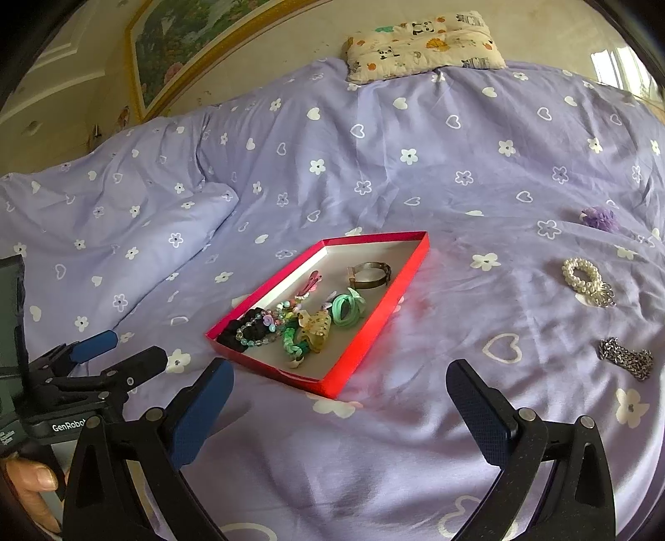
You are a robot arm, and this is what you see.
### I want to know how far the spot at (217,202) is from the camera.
0.745 metres

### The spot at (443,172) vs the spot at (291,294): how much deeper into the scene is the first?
0.123 metres

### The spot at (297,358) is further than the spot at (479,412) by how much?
0.169 metres

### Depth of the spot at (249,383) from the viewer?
0.202 metres

